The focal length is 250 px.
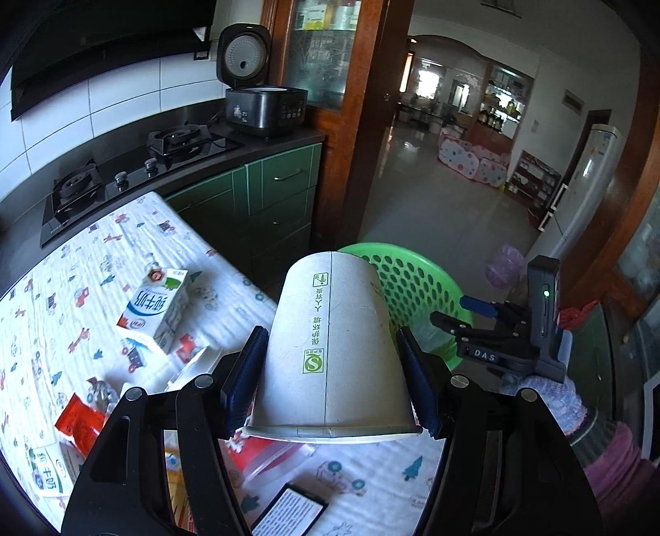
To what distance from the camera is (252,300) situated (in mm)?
322

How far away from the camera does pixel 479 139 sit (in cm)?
357.8

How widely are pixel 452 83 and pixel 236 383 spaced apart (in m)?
5.678

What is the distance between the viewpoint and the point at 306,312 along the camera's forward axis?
3.88 inches

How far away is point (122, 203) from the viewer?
46.0 centimetres

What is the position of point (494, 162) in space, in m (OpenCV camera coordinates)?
(2.438, -1.562, 3.025)

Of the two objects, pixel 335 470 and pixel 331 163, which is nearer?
pixel 335 470

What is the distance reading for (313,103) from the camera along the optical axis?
1.027 m

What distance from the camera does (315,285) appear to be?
4.30 inches

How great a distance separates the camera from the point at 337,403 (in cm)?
7.0

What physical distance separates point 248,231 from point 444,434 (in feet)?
3.152

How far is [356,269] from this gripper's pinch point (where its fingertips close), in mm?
37

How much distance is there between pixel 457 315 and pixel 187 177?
0.739 meters

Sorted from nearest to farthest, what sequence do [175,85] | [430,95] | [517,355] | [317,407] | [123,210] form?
[317,407] < [517,355] < [123,210] < [175,85] < [430,95]

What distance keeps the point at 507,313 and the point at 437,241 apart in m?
1.741

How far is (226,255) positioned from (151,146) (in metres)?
0.537

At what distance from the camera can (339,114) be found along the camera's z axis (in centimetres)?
92.4

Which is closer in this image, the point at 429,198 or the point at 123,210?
the point at 123,210

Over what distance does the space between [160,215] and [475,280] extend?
1830 millimetres

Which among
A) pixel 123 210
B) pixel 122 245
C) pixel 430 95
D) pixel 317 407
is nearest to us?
pixel 317 407

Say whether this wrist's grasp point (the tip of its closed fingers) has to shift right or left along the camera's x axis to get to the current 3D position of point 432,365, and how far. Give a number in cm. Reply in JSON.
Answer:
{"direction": "right", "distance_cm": 3.8}

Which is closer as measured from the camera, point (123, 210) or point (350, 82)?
point (123, 210)

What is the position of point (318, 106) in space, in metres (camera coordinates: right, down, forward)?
(-0.062, -0.747, 1.020)

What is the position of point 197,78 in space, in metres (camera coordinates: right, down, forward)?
(-0.605, -0.847, 0.793)

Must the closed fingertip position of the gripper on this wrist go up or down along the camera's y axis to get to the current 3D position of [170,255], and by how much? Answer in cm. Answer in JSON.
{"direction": "up", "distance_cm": 5.2}

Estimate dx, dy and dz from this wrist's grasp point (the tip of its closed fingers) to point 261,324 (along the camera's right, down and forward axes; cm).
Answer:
(-8.7, 3.7, 16.9)

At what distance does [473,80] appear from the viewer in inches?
128.73
